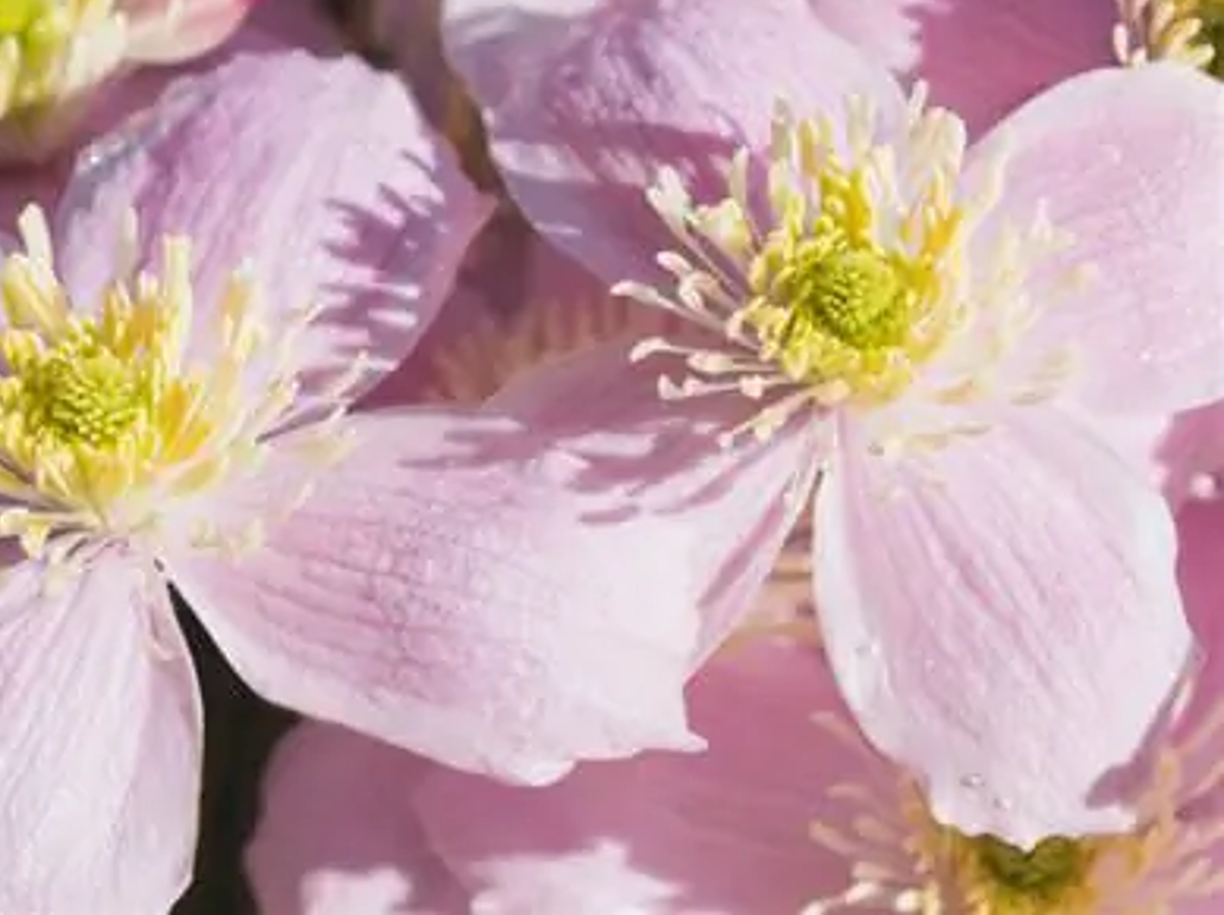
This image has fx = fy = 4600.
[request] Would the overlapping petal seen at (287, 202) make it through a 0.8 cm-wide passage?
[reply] no
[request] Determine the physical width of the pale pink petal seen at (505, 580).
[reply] 1.8 cm
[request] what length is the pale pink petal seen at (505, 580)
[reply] 2.9 cm
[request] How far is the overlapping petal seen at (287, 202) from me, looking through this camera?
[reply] 23.9 cm
